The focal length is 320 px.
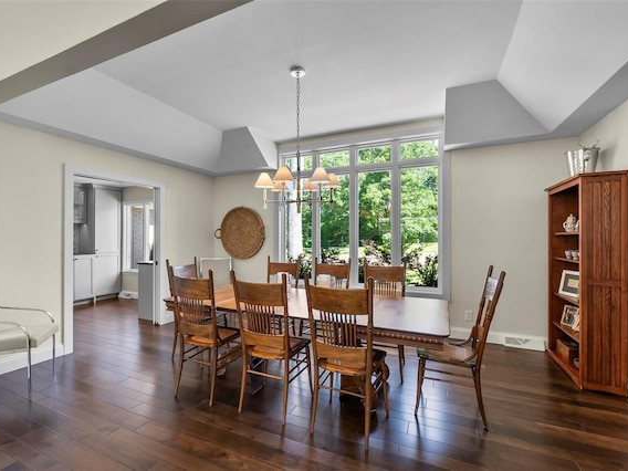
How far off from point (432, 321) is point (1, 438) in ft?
9.93

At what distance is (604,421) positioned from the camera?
92.6 inches

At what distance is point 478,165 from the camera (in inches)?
162

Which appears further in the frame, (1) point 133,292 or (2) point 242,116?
(1) point 133,292

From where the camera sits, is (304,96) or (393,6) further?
(304,96)

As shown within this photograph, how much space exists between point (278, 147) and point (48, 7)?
404cm

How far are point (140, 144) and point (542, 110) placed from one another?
4604 millimetres

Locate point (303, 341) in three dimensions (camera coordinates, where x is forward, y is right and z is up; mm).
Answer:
(2649, -90, -867)

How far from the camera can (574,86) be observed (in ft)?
8.89

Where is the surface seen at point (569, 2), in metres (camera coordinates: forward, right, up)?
(2.11, 1.63, 1.49)

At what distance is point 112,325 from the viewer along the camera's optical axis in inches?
185

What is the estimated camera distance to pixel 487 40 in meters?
2.74

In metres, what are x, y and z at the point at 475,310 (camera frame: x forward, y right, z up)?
(4.16, 2.05, -0.95)

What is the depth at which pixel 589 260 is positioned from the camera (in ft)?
9.45

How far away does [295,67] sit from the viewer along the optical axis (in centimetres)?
308

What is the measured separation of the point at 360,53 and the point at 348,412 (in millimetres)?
2991

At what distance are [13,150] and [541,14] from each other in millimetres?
4726

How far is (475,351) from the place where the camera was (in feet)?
8.14

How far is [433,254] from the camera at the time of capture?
176 inches

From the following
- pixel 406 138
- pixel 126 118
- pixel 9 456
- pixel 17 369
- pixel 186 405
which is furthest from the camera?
pixel 406 138

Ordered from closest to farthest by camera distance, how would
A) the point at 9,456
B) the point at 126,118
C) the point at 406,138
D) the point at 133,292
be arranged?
the point at 9,456 → the point at 126,118 → the point at 406,138 → the point at 133,292

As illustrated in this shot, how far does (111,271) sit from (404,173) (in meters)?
6.26
